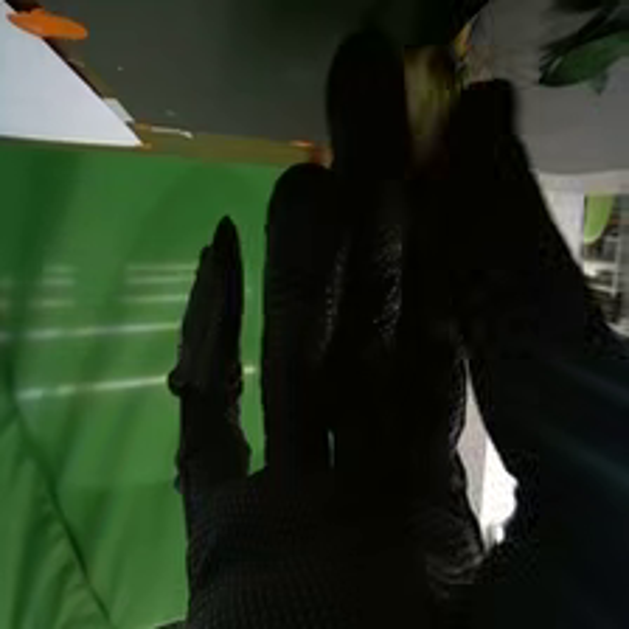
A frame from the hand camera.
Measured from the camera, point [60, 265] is 1070 mm away.
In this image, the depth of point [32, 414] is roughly 1072 mm.
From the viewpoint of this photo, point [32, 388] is 1067 mm away.
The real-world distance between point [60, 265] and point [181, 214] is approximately 399 mm.
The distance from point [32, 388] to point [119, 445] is 285 mm.
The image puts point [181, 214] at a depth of 1195 mm.
